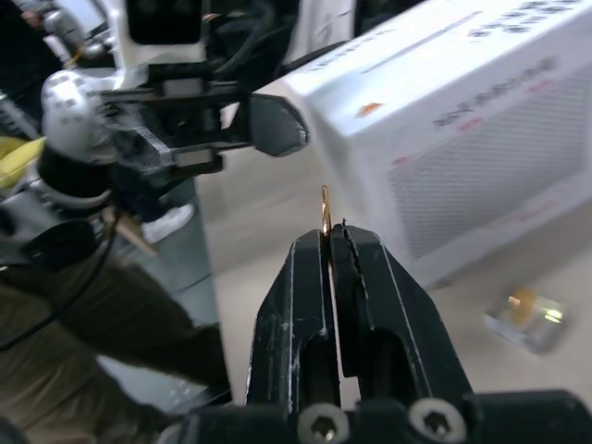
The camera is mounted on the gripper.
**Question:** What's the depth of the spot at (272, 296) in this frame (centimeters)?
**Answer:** 7.0 cm.

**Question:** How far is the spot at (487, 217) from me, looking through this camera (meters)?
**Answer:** 0.234 m.

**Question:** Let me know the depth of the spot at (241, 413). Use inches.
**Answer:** 2.0 in.

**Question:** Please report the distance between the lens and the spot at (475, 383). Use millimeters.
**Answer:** 207 mm.

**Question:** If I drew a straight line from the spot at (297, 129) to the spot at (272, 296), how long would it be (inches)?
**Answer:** 4.7 in.

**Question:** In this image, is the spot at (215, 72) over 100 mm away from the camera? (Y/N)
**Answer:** Y.

